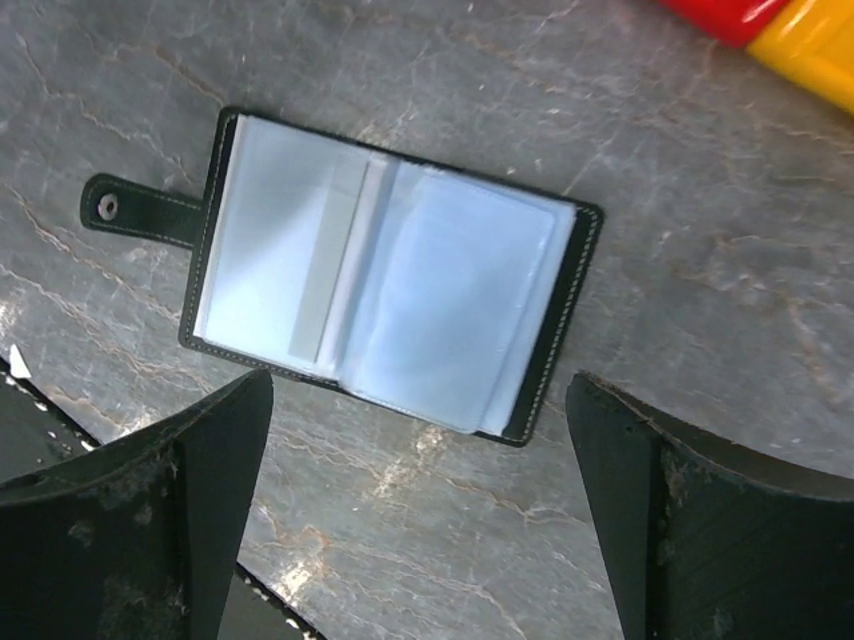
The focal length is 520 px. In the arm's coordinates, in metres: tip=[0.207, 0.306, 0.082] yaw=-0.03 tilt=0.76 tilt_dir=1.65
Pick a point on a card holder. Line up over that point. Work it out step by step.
Card holder: at (402, 283)
Where the gripper would land: (434, 344)
Offset right in the picture ≈ -0.013 m
Offset up in the picture ≈ 0.025 m
Picture right, in the arm's axes = (cos(yaw), sin(yaw)) = (cos(-0.03), sin(-0.03)) = (1.000, -0.030)
Picture up, in the arm's axes = (-sin(yaw), cos(yaw)) = (0.030, 1.000)
Move = offset right × picture right + offset up × picture up = -0.013 × (1.000, -0.030) + 0.025 × (0.030, 1.000) = (-0.012, 0.025) m
Target = tip + move = (0.207, 0.306) + (-0.012, 0.025) = (0.195, 0.331) m
Length of the move = √((-0.012)² + 0.025²) = 0.028 m
Lined up to begin with (within 0.02 m)? 0.028 ≥ 0.02, so no
